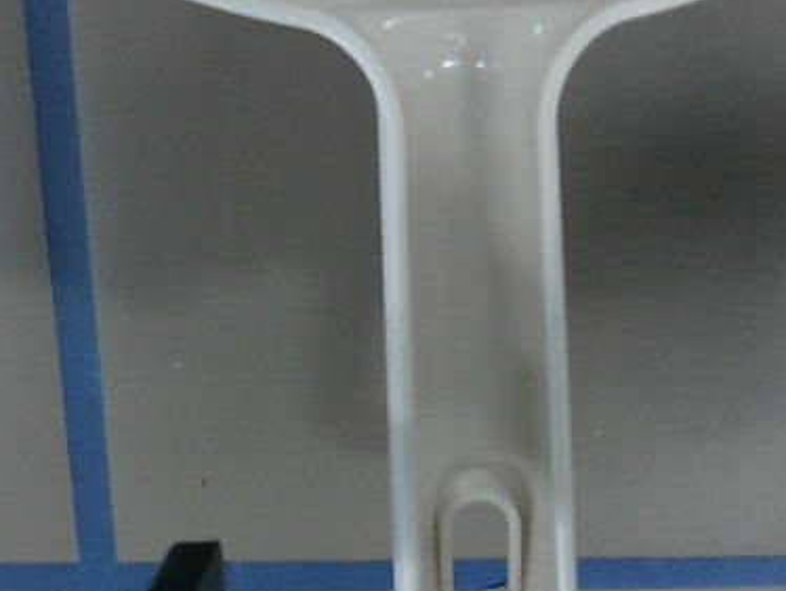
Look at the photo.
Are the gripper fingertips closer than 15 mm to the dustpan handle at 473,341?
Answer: no
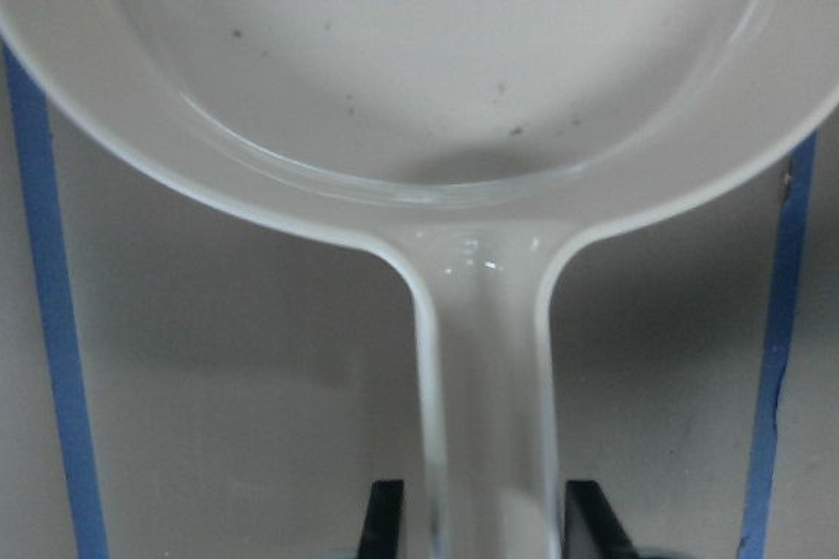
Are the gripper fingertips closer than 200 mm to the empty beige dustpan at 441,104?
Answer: yes
